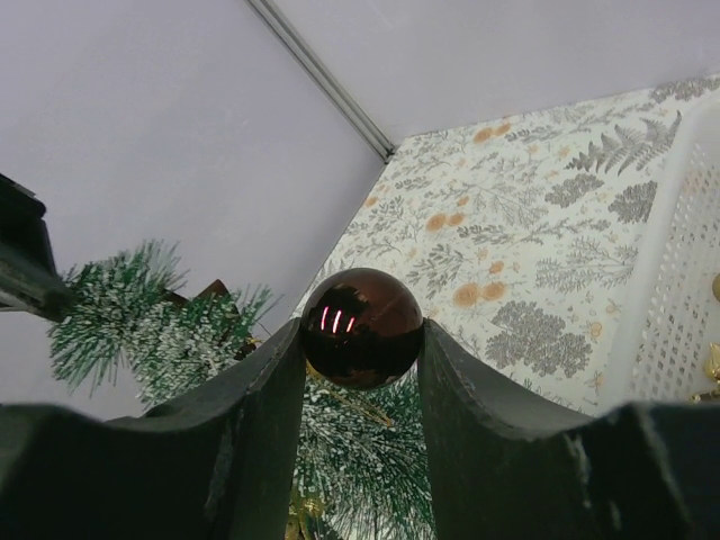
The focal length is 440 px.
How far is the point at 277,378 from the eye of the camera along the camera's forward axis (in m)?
0.10

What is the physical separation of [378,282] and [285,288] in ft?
2.76

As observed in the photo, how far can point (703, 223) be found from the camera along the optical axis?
39.3cm

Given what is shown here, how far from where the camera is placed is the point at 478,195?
2.330 feet

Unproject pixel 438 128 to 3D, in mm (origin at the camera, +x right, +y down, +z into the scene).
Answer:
(153, -303, 913)

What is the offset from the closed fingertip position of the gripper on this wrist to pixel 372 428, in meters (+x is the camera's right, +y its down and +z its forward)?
(0.005, 0.046, 0.039)

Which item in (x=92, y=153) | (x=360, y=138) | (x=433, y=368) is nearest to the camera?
(x=433, y=368)

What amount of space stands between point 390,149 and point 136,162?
0.56m

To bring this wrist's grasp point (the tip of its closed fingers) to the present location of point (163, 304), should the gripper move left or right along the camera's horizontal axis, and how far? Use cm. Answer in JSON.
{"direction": "left", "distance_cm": 8.6}

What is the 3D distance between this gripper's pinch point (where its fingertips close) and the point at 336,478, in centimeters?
7.6

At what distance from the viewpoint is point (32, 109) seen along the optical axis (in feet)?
2.16

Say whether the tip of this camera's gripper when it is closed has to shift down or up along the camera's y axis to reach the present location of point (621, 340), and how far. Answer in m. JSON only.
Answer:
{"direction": "down", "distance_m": 0.030}

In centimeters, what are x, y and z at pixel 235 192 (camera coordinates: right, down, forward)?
(-25.2, -16.0, 86.1)

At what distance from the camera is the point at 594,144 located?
609mm

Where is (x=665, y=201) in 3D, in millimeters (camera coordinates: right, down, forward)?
(255, -62, 369)

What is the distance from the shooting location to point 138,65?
735mm

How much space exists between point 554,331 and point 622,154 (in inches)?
10.44

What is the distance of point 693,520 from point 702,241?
1.511 ft

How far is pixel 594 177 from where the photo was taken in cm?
57.5

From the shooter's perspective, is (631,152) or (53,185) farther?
(53,185)

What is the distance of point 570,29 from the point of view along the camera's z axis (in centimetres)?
59.5

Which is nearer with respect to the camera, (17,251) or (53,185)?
(17,251)

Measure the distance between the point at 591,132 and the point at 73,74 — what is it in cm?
79.3

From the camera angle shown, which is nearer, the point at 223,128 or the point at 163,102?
the point at 163,102

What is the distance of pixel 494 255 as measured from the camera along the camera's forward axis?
61.0 cm

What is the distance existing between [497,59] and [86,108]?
2.172ft

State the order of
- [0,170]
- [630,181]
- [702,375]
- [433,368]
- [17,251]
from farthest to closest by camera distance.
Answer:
[0,170] → [630,181] → [702,375] → [17,251] → [433,368]
